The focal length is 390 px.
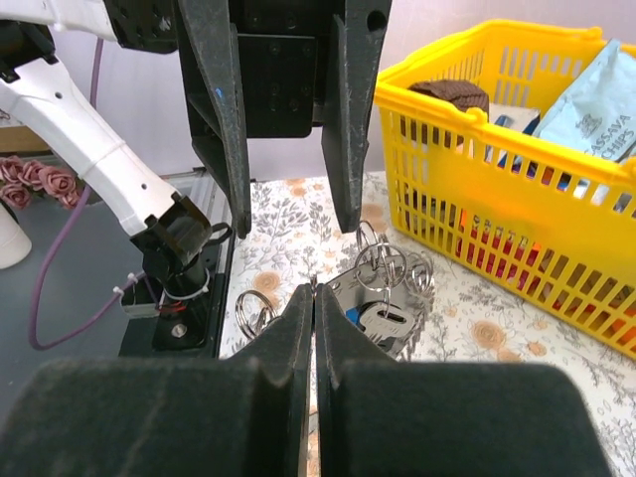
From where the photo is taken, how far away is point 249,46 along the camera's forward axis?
170 millimetres

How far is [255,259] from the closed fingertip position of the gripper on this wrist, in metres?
0.466

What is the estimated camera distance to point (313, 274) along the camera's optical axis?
0.573 m

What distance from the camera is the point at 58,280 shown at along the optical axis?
60.6cm

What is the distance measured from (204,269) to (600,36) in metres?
0.632

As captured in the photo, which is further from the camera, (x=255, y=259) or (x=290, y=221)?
(x=290, y=221)

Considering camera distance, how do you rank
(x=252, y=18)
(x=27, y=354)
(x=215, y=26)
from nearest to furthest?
(x=215, y=26) → (x=252, y=18) → (x=27, y=354)

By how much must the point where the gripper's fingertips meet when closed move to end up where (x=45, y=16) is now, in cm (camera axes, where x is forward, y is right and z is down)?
(15.0, -21.0, -19.4)

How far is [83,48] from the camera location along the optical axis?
0.614m

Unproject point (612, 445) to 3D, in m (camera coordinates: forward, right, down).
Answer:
(0.381, 0.290, 0.200)

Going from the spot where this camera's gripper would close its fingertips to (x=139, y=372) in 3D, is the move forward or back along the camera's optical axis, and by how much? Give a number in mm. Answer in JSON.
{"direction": "back", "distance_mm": 116}

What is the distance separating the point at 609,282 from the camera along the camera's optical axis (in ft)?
1.350

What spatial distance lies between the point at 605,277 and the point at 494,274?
0.135m

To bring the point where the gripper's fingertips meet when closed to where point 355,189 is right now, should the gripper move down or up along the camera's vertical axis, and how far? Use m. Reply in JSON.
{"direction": "up", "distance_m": 0.039}

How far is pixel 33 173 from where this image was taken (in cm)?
69.9

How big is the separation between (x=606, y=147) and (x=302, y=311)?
57.7 cm

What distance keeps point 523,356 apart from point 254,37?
453 millimetres

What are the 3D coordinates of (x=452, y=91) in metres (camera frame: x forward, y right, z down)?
(0.474, 0.164, -0.184)

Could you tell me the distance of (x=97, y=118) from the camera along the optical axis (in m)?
0.425

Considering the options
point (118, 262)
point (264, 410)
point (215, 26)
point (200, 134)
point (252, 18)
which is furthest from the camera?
point (118, 262)

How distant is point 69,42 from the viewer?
0.607 meters

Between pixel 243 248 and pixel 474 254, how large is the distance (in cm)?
34.4

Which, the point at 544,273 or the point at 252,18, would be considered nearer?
the point at 252,18

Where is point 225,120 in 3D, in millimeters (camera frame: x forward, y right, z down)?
(138, -33, -43)

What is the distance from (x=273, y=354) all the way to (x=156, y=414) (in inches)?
2.07

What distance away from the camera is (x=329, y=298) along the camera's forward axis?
0.410 feet
